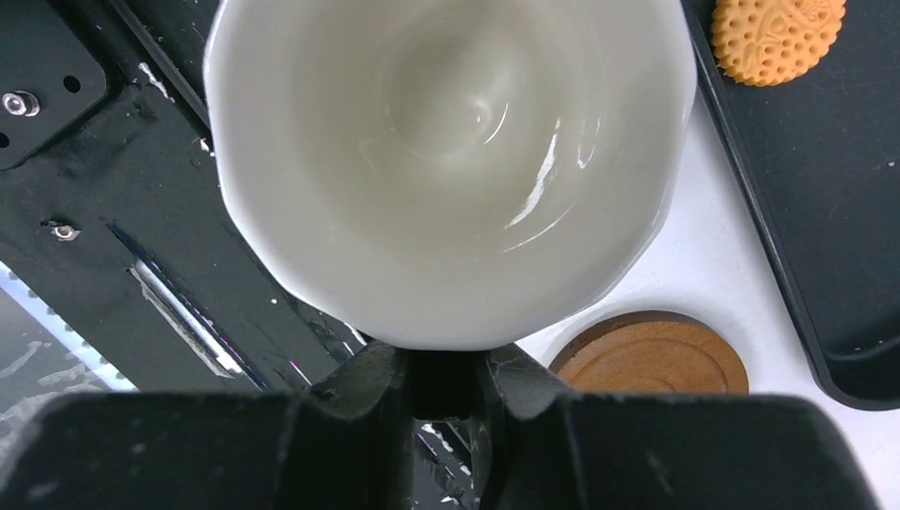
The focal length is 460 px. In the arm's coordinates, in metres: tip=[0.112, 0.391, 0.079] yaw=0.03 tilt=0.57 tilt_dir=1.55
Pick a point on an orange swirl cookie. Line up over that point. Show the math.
Orange swirl cookie: at (773, 34)
Where the gripper would land: (442, 308)
Gap right in the picture ≈ 0.130 m
Gap up in the picture ≈ 0.088 m
Picture right, in the arm's axes = (cos(yaw), sin(yaw)) = (cos(0.03), sin(0.03)) = (1.000, 0.030)
Picture up, in the arm's axes = (-sin(yaw), cos(yaw)) = (-0.030, 1.000)
Move = gap right × picture right + gap up × picture up = 0.130 × (1.000, 0.030) + 0.088 × (-0.030, 1.000) = (0.127, 0.092) m
Target = tip + move = (0.112, 0.391) + (0.127, 0.092) = (0.239, 0.483) m
Distance to move = √(0.127² + 0.092²) = 0.157 m
Lined up already (within 0.02 m)? 0.157 ≥ 0.02, so no
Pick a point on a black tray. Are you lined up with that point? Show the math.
Black tray: at (808, 130)
Where the gripper would land: (442, 308)
Gap right in the picture ≈ 0.163 m
Gap up in the picture ≈ 0.051 m
Picture right, in the arm's axes = (cos(yaw), sin(yaw)) = (cos(0.03), sin(0.03)) = (1.000, 0.030)
Picture up, in the arm's axes = (-sin(yaw), cos(yaw)) = (-0.030, 1.000)
Move = gap right × picture right + gap up × picture up = 0.163 × (1.000, 0.030) + 0.051 × (-0.030, 1.000) = (0.161, 0.056) m
Target = tip + move = (0.112, 0.391) + (0.161, 0.056) = (0.273, 0.447) m
Distance to move = √(0.161² + 0.056²) = 0.170 m
Lined up (within 0.02 m)? 0.170 ≥ 0.02, so no
